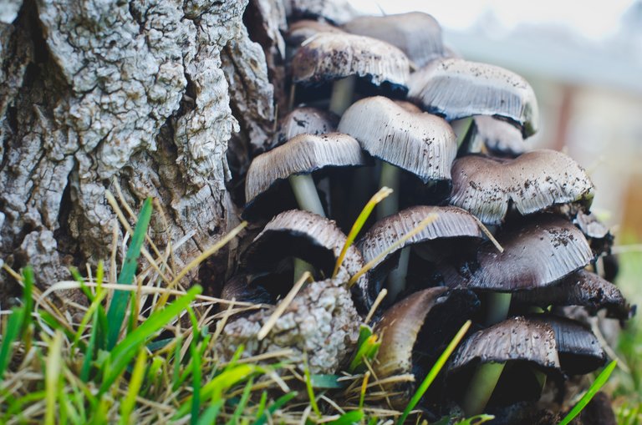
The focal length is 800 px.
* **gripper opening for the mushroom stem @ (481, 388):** 0.008 meters
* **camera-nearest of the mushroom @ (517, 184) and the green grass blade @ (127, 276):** the green grass blade
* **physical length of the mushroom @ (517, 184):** 0.044 meters
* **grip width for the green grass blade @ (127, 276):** 0.004 meters
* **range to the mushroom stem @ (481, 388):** 0.255 meters
